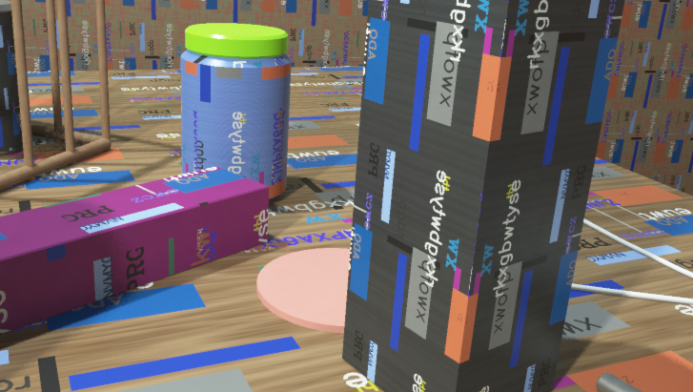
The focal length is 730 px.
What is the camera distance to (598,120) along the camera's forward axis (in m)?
0.290

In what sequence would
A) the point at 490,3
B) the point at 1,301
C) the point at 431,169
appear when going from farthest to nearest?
the point at 1,301 > the point at 431,169 > the point at 490,3

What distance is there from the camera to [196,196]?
0.432 m

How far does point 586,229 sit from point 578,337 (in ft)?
0.542

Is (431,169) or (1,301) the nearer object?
(431,169)

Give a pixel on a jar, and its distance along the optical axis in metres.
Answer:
(236, 101), 0.494 metres

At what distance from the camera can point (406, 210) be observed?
11.58 inches

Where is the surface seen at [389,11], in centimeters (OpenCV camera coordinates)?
(1.7, -7.2, 28.4)

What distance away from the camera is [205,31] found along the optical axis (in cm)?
49.4

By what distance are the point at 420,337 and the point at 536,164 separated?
0.084 metres

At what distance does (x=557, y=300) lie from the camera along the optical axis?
31.4cm

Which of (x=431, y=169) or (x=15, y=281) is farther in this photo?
(x=15, y=281)

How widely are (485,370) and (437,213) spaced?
2.73 inches

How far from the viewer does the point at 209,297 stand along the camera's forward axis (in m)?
0.398

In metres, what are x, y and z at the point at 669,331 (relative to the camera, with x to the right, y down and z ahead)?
(0.175, 0.073, 0.397)

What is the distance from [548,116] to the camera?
270 millimetres

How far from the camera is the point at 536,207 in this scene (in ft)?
0.928

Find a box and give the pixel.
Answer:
(87,251)

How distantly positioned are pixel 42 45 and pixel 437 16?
2.673 metres
